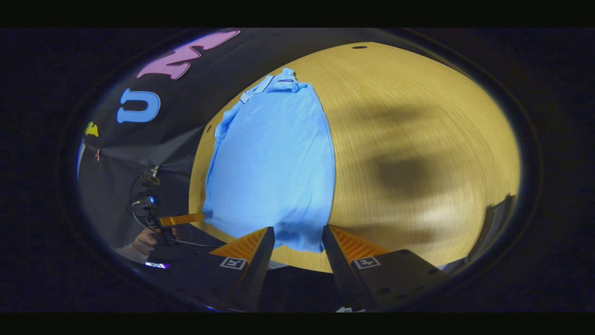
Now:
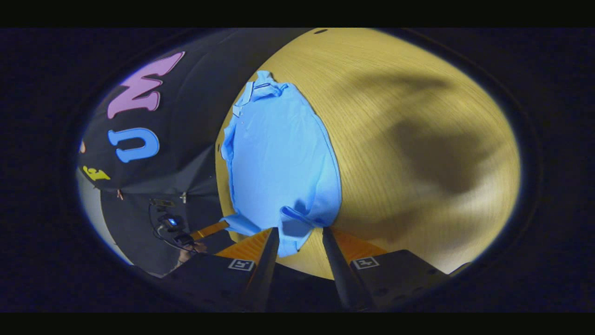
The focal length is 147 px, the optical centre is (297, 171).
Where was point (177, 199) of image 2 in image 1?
[151, 170]
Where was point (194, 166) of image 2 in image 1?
[177, 141]
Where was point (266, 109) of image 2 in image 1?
[278, 101]
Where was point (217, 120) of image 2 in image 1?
[220, 102]
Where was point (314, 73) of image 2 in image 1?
[333, 81]
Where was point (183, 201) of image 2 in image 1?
[156, 173]
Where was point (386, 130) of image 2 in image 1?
[379, 133]
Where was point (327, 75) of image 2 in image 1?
[343, 86]
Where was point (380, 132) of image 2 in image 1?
[374, 134]
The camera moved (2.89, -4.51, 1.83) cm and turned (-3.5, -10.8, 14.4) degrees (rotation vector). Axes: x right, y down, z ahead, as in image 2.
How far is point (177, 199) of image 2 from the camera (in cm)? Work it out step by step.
Match in image 1: (151, 170)
Lens distortion: too large to triangulate
Depth ≈ 72.6 cm
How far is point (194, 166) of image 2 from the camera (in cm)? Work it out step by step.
Match in image 1: (177, 141)
Lens distortion: too large to triangulate
Depth ≈ 83.7 cm
